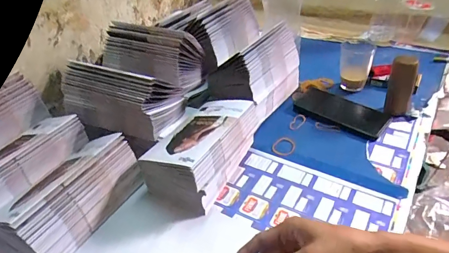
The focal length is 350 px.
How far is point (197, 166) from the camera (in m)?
0.488
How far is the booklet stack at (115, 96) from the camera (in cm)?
57.6
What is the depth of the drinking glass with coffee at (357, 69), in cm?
71.7
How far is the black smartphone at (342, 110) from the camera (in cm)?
66.8
